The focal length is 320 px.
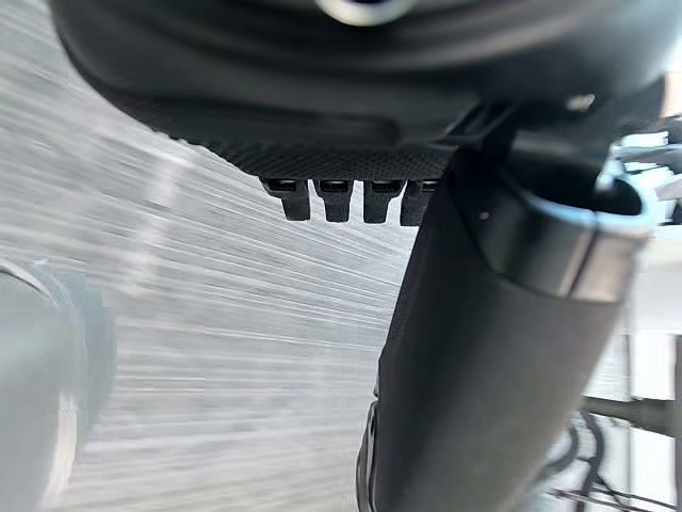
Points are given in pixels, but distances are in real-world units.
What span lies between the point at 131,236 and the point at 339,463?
0.711 meters

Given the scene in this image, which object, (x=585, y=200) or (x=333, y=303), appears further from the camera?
(x=333, y=303)

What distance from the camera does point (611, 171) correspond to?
1.95 inches

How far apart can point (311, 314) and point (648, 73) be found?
0.766 meters

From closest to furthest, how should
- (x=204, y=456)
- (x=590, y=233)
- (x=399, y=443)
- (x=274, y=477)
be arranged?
1. (x=590, y=233)
2. (x=399, y=443)
3. (x=204, y=456)
4. (x=274, y=477)

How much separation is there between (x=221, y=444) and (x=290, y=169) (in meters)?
0.703

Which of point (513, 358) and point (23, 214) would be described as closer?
point (513, 358)

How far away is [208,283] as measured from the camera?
24.55 inches

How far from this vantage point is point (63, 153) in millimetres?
494

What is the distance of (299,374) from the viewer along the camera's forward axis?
752mm

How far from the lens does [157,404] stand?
0.556m

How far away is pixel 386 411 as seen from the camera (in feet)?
0.225

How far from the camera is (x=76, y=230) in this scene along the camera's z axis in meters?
0.499

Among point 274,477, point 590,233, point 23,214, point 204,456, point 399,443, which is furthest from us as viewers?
point 274,477

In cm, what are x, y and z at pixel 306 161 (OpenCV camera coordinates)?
(-1.2, -2.6, 7.4)

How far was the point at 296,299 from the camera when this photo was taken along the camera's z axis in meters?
0.754

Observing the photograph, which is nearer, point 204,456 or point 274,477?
point 204,456

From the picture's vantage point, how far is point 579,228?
44mm

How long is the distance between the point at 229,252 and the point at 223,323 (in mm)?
146

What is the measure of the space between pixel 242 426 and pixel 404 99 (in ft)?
2.435

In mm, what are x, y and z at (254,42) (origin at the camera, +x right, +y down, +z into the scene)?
(-13, -29, 40)

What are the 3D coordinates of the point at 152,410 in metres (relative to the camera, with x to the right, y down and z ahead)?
(-0.356, 0.241, 0.550)

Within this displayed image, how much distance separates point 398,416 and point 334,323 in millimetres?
778
